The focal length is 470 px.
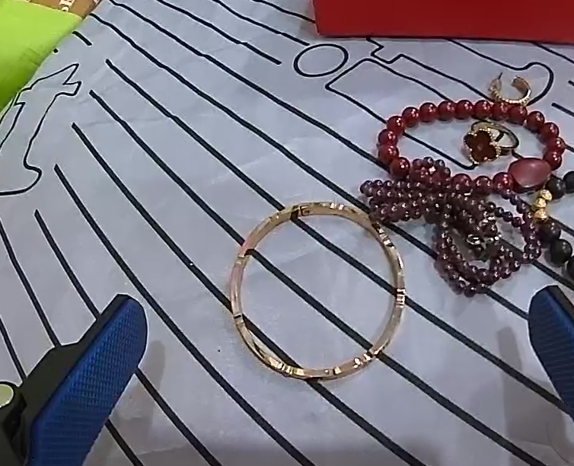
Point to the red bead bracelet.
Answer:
(530,173)

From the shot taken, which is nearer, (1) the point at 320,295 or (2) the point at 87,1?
(1) the point at 320,295

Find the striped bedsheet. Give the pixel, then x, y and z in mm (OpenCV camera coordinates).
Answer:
(196, 150), at (-37, -33, 186)

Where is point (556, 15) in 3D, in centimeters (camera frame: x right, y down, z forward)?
(12.5, -9.8, 17.5)

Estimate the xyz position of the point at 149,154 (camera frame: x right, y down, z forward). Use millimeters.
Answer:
(-58, -31, 189)

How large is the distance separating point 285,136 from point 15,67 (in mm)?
217

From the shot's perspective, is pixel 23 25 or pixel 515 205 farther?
pixel 23 25

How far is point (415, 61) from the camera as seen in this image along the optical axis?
19.7 centimetres

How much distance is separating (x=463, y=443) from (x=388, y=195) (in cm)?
8.4

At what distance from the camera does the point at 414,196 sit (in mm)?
152

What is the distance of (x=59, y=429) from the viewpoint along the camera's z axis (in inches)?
2.98

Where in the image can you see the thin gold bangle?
(318, 291)

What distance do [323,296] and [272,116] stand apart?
8.5 cm

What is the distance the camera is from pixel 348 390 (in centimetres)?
12.6

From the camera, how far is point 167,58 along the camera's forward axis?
0.752 ft

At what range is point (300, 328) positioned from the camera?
0.455 ft

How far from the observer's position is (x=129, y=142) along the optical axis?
0.639 feet

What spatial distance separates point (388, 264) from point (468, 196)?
3.6 centimetres

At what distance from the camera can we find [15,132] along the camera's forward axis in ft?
0.701

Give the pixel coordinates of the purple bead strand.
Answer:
(454, 218)

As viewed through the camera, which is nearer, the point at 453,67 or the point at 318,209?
the point at 318,209
